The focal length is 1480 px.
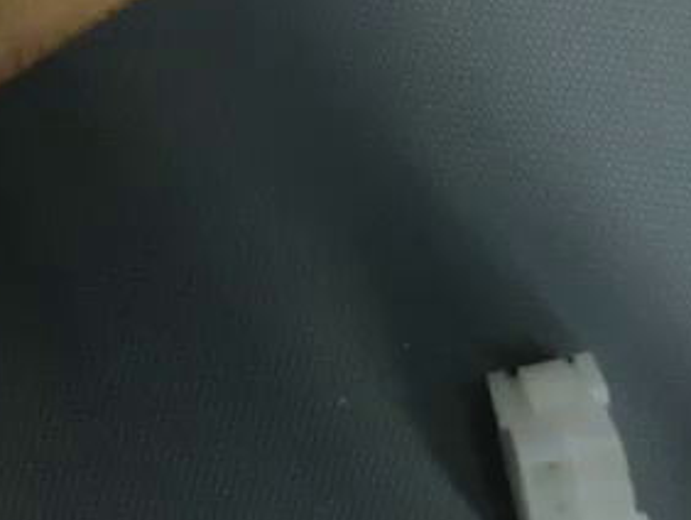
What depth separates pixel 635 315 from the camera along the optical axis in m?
0.164

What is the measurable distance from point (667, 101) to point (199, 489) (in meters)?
0.066

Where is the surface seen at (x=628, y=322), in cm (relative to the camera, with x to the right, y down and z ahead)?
(3.1, 0.7, 16.4)

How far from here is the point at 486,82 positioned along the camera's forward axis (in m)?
0.159

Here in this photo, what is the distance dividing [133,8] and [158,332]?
34 mm

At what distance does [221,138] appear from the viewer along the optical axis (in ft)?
0.522

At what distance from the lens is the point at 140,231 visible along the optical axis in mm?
161

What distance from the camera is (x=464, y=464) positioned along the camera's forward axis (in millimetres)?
166

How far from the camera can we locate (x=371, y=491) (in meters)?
0.166

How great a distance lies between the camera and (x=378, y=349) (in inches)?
6.43

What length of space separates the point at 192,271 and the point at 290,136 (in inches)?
0.70

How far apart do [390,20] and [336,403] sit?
1.65 inches

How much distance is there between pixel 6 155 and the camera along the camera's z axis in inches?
6.25

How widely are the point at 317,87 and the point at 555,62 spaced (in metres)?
0.026

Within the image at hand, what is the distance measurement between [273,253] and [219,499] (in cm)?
2.8

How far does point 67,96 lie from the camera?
0.518 feet

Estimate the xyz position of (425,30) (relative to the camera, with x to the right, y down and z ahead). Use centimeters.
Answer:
(0.8, -2.4, 15.7)

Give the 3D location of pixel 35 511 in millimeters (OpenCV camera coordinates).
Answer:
(-33, 27, 165)
